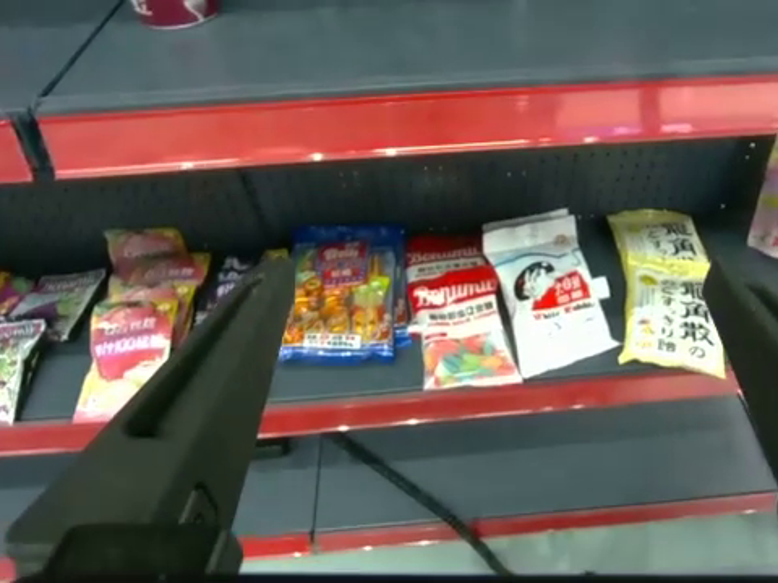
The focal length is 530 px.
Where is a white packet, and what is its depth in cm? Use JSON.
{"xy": [563, 334], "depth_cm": 70.4}
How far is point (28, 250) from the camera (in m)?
0.815
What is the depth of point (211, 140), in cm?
36.0
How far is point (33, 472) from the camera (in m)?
1.020
